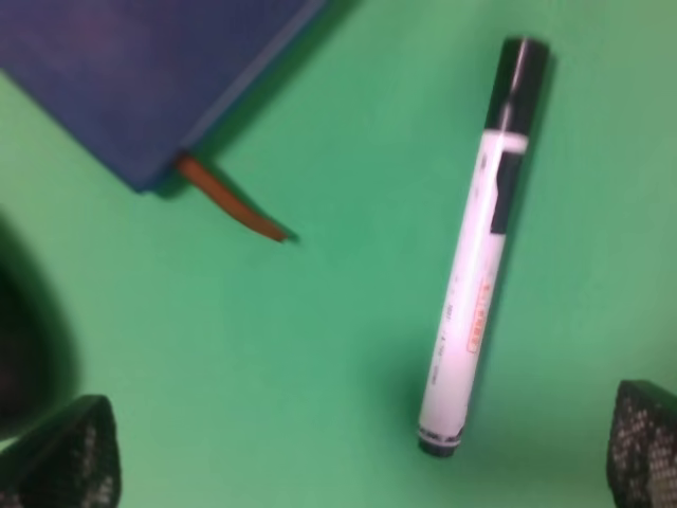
the point at column 124, row 141 depth from viewpoint = 8.7 inches
straight-line distance the ribbon bookmark @ column 229, row 201 to the notebook @ column 138, row 74 = 2.1 inches
depth at the notebook @ column 138, row 74 = 8.6 inches
range to the point at column 620, row 258 = 9.5 inches
depth reading for the pen @ column 476, row 255 = 8.7 inches
the ribbon bookmark @ column 229, row 201 depth value = 8.8 inches
